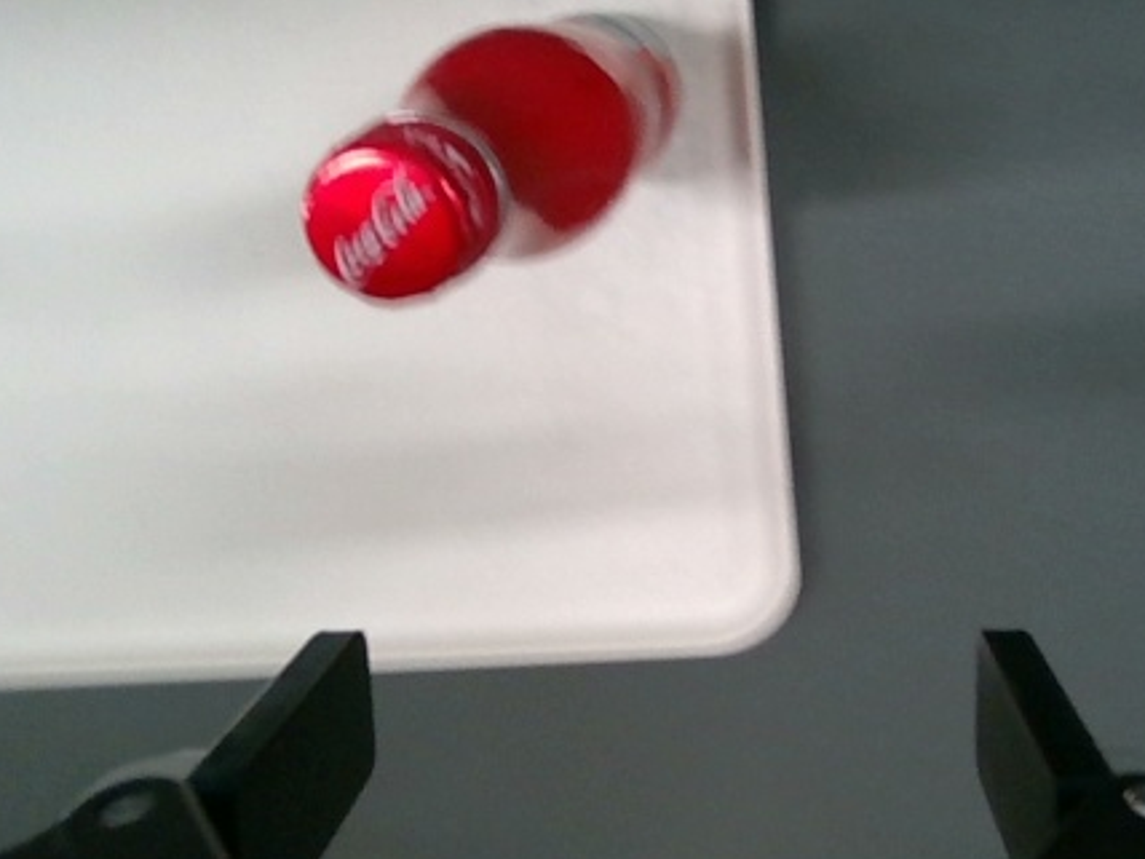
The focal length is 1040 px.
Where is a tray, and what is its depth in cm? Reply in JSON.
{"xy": [180, 456], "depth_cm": 37.1}
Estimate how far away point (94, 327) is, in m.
0.357
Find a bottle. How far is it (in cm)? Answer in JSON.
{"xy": [544, 124], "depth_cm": 20.7}
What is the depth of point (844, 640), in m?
0.387
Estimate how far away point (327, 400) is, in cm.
36.3
